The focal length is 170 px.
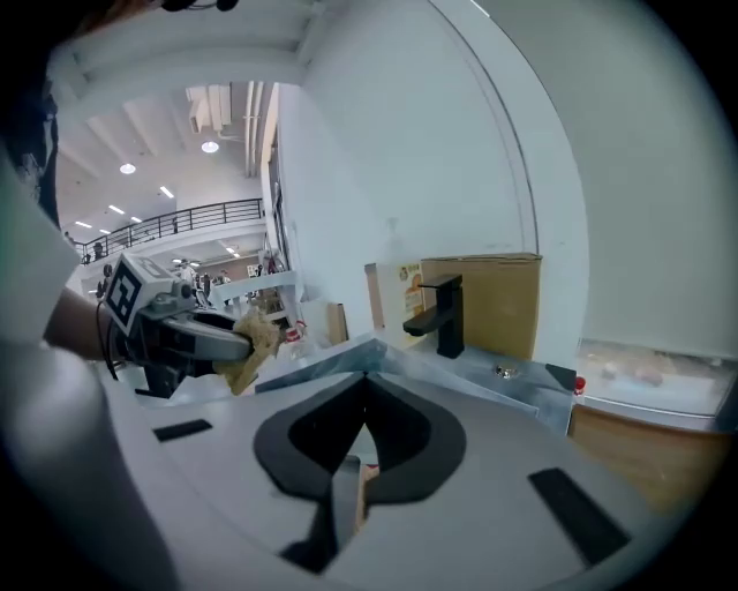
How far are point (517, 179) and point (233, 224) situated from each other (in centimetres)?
614.7

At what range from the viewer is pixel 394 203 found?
544mm

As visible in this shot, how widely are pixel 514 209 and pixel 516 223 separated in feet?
0.093

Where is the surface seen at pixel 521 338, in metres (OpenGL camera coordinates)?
(0.312, -0.100, -0.285)

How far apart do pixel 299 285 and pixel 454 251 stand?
1106 mm

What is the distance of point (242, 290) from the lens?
3.405 ft

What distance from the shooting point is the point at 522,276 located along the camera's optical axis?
0.268 m

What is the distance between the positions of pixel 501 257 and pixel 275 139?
6.129 m

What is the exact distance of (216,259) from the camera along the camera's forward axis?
4.157 metres

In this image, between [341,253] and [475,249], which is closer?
[475,249]

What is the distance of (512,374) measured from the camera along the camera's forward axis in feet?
0.803

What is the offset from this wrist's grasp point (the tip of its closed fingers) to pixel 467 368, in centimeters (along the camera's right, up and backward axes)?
(19.8, -10.0, -19.1)

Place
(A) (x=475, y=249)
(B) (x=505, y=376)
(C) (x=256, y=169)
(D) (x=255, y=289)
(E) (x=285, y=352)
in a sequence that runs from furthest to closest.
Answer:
1. (C) (x=256, y=169)
2. (D) (x=255, y=289)
3. (E) (x=285, y=352)
4. (A) (x=475, y=249)
5. (B) (x=505, y=376)

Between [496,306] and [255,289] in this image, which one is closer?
[496,306]

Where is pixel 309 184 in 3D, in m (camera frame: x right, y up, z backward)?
(-0.451, 0.796, -1.154)

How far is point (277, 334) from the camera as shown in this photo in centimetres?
18.6

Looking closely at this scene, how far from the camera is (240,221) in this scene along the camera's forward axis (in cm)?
433.9

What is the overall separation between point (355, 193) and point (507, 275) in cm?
66.9

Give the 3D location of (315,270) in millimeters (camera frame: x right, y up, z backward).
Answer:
(-457, 165, -1425)

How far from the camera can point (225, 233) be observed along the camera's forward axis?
4.157 meters

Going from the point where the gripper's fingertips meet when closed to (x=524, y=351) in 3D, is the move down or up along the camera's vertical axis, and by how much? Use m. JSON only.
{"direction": "down", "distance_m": 0.074}

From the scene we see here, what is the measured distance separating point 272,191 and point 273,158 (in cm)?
96.0

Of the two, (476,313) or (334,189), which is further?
(334,189)

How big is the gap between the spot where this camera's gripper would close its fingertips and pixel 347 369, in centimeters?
38.7

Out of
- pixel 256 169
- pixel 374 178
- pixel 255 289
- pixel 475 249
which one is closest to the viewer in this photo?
pixel 475 249

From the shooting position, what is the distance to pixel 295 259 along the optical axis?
197.7cm

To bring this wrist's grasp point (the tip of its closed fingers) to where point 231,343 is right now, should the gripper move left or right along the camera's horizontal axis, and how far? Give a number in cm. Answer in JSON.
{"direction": "left", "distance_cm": 13.2}
